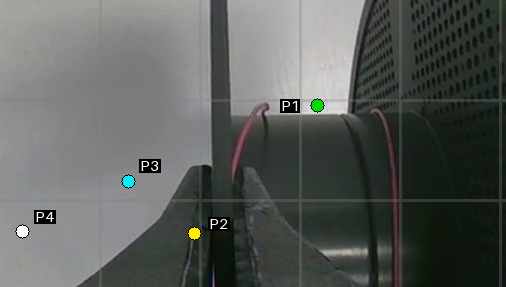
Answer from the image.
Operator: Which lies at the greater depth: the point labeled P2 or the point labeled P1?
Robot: The point labeled P1
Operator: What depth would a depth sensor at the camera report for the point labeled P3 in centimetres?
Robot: Roughly 37.2cm
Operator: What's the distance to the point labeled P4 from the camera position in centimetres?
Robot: Roughly 36.5cm
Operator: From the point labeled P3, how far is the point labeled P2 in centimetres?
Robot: Roughly 27.8cm
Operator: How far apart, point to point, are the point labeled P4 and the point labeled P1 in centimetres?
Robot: Roughly 18.4cm
